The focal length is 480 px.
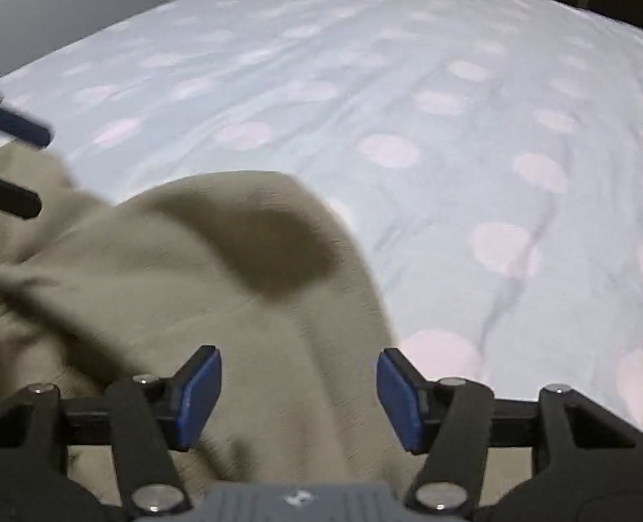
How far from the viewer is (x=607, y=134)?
577mm

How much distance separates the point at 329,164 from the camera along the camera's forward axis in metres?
0.522

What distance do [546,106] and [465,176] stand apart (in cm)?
24.9

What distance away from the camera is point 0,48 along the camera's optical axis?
1.375 metres

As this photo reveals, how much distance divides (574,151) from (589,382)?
342 mm

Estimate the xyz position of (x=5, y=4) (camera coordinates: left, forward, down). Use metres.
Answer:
(1.141, 1.297, -0.929)

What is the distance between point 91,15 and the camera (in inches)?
63.52

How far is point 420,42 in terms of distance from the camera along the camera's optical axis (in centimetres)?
80.3

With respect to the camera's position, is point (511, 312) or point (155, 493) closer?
point (155, 493)

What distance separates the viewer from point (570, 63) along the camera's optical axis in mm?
759

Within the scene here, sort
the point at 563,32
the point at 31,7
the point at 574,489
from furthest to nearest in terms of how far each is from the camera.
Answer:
1. the point at 31,7
2. the point at 563,32
3. the point at 574,489

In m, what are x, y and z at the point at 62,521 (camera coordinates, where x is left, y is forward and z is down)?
(0.032, 0.049, 0.033)

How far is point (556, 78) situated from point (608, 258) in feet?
1.437

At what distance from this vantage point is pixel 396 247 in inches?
16.94

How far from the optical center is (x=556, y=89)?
0.672 meters

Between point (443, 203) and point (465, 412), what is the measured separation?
16.09 inches

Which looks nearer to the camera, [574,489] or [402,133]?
[574,489]

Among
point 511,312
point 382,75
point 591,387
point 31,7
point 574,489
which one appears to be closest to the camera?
point 574,489

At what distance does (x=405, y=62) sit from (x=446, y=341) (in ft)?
1.752

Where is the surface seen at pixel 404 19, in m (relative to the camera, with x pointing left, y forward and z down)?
(-0.178, 0.912, -0.503)

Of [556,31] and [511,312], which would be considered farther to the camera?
[556,31]

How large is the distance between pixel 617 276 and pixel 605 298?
0.037 metres

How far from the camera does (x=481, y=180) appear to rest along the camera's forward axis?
500 millimetres
